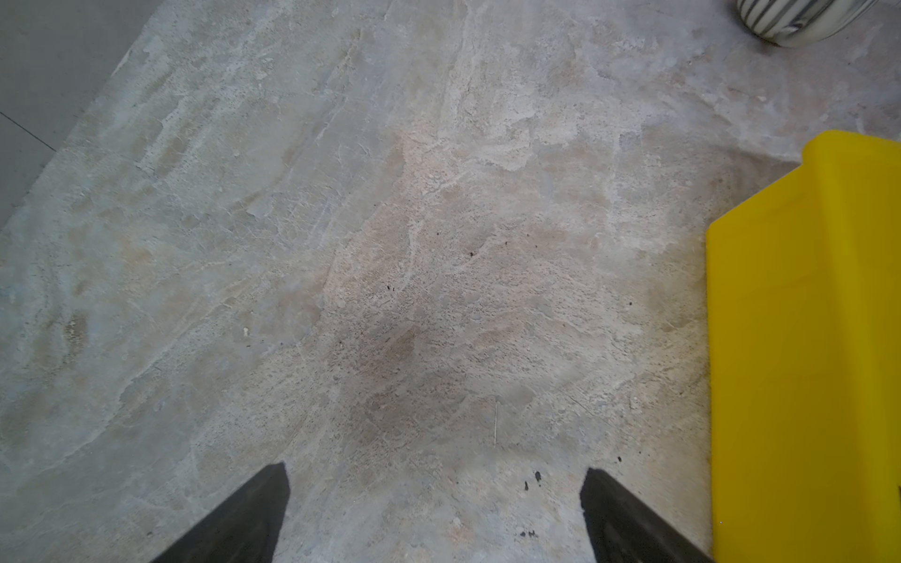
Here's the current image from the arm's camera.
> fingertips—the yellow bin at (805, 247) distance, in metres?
0.196 m
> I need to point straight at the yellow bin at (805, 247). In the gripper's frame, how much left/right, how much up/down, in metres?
0.175 m to the right, 0.036 m up
